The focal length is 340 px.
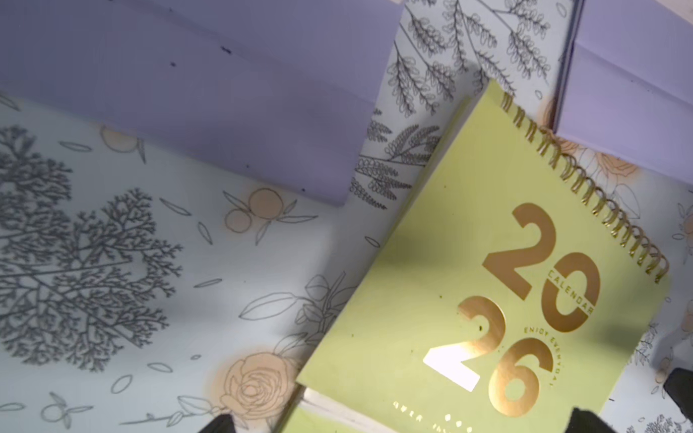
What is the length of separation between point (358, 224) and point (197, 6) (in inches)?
3.36

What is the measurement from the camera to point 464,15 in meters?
0.140

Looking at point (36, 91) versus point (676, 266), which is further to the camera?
point (676, 266)

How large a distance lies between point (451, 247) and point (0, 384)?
0.155m

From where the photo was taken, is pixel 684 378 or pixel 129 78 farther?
pixel 684 378

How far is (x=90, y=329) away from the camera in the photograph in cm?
12.7

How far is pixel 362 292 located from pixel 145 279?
2.93 inches

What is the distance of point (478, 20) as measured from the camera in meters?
0.142

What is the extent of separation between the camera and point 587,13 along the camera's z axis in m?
0.145

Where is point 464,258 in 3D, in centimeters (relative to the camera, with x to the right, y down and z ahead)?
(4.8, 1.6, 12.9)

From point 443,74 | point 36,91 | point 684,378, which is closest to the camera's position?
point 36,91

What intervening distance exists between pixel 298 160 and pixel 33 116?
76 mm

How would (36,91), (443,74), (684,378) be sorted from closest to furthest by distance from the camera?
1. (36,91)
2. (443,74)
3. (684,378)

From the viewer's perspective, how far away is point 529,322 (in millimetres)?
134

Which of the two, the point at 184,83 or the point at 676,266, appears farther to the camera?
the point at 676,266

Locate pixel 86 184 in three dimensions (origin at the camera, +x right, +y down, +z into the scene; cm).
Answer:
(-8.1, -0.9, 12.3)

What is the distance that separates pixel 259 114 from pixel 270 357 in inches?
3.41

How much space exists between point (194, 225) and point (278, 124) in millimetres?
44

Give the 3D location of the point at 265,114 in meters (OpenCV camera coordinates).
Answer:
(-0.027, -0.033, 0.127)

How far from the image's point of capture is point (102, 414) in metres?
0.130

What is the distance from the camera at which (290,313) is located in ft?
0.454

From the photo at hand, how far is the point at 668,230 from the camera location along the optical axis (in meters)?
0.173

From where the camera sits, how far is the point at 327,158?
13.2cm
